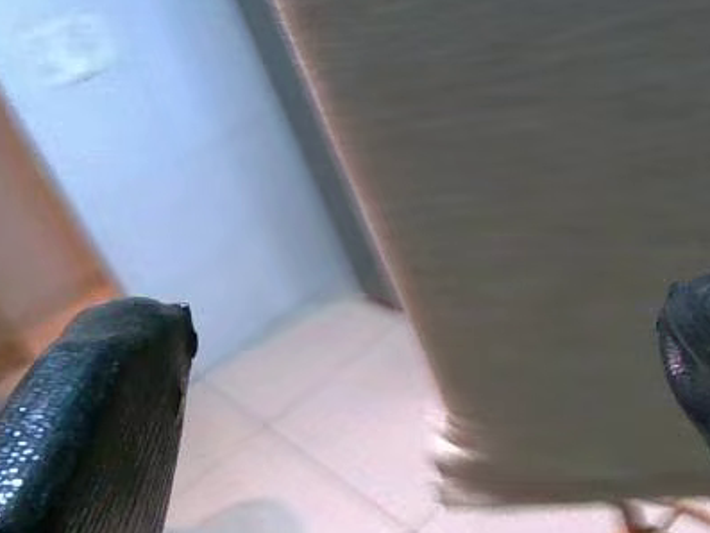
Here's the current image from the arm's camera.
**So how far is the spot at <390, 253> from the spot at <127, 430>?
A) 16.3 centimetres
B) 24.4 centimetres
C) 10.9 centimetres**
B

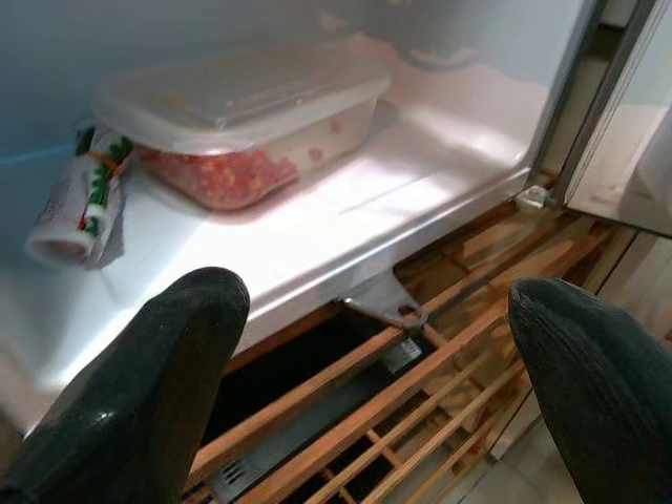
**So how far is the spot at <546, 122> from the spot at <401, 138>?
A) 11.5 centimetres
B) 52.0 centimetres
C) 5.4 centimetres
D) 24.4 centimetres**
A

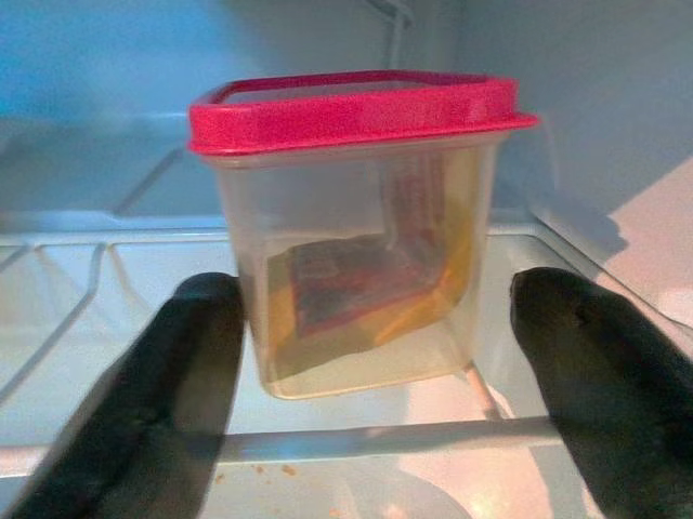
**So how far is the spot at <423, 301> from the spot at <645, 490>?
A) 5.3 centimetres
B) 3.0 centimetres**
A

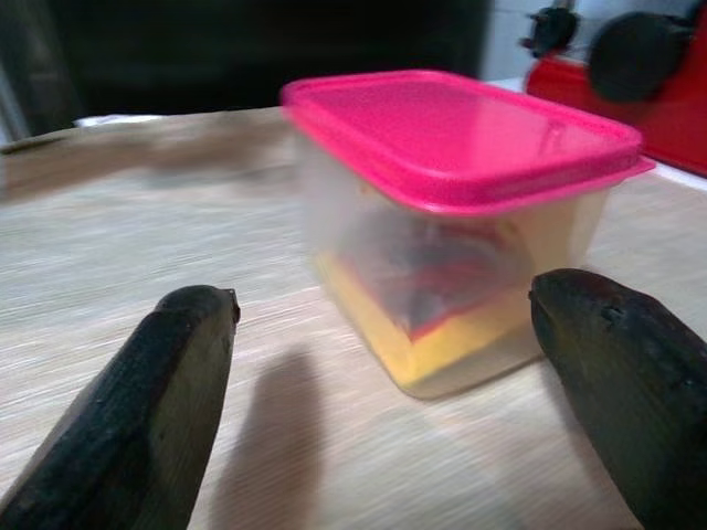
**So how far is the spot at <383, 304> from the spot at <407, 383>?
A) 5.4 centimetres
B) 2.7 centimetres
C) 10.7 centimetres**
B

